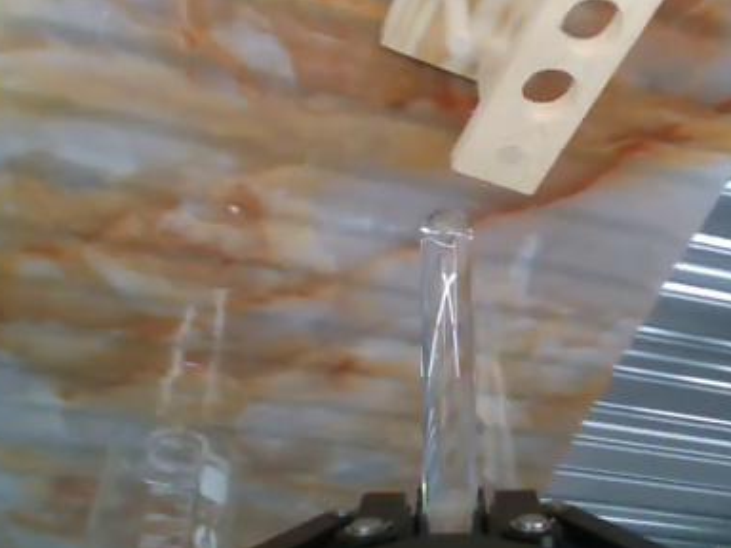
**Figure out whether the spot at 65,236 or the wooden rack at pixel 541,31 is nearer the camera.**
The wooden rack at pixel 541,31.

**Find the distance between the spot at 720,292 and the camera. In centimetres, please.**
Approximately 49.4cm.

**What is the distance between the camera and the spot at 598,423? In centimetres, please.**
Approximately 59.2cm.

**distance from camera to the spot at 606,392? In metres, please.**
Approximately 0.566m.

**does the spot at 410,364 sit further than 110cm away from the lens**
No.

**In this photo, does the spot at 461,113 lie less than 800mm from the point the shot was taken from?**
Yes.

